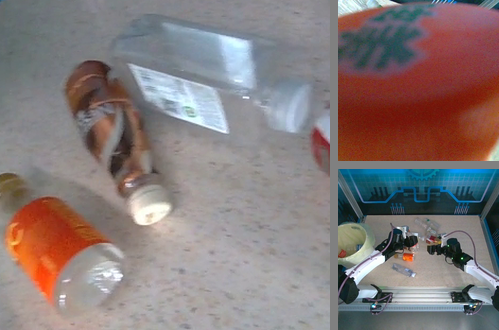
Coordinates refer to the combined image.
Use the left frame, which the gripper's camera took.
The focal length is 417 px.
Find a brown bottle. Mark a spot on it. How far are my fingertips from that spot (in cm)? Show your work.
Where the fingertips would meet: at (182, 278), depth ≈ 9.3 cm
Brown bottle: at (113, 124), depth ≈ 34.9 cm
Forward = object depth − fingertip depth = 34.9 − 9.3 = 25.6 cm
Right of the fingertips ≈ -5.4 cm
Down from the fingertips ≈ -3.4 cm
Total distance = √(forward² + right² + down²) = √(25.6² + (-5.4)² + (-3.4)²) = 26.4 cm
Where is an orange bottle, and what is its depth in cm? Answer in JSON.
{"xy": [53, 247], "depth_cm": 28.4}
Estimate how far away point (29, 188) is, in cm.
37.4
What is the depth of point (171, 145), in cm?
38.1
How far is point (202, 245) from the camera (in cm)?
31.4
